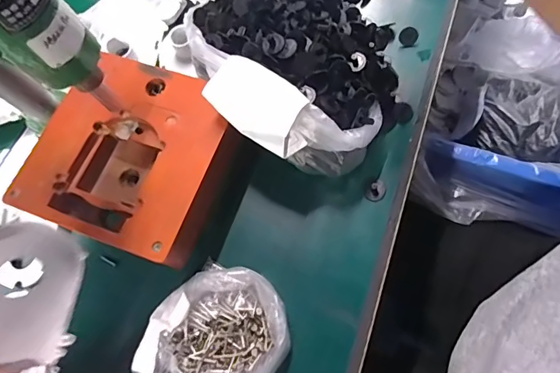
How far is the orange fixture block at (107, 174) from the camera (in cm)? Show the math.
Edges: (49, 119), (222, 190)
Physical size ≈ 16.3 cm
Size in pixels = sqrt((222 - 49)^2 + (190 - 119)^2) = 187 px
Focal length ≈ 440 px
Distance from the camera = focal length * physical size / size in pixels = 440 * 16.3 / 187 = 38.4 cm
